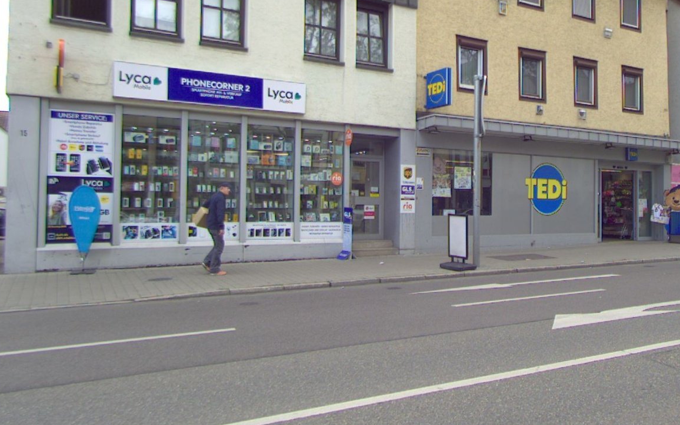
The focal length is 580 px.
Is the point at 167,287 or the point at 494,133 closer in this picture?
the point at 167,287

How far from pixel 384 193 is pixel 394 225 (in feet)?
3.02

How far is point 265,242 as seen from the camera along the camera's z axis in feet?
44.4

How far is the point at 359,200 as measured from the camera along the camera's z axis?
15345 mm

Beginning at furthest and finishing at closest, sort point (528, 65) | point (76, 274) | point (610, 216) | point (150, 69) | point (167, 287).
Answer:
point (610, 216) > point (528, 65) > point (150, 69) > point (76, 274) > point (167, 287)

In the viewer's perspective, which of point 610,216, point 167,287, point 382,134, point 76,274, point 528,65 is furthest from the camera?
point 610,216

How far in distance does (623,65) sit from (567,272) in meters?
10.4

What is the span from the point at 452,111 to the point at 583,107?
202 inches

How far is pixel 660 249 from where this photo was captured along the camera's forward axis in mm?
15086

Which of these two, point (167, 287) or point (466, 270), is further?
point (466, 270)

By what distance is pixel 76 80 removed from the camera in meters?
12.0

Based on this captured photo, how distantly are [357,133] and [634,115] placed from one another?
10105 mm

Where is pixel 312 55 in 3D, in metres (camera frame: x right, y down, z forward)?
(-0.64, -3.62, 13.95)

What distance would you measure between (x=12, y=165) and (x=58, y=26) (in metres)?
2.66

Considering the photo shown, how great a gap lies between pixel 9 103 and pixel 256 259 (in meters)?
5.43

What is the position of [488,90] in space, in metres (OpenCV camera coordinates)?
(4.24, -3.34, 16.01)

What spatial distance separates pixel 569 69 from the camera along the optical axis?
17.4 meters

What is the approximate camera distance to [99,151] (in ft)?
40.3

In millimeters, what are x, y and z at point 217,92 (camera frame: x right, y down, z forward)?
(-2581, -2497, 12890)

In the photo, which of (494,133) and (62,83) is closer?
(62,83)

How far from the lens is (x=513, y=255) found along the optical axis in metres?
13.9

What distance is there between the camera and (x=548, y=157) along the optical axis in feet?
55.4

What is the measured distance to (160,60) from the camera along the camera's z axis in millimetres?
12523
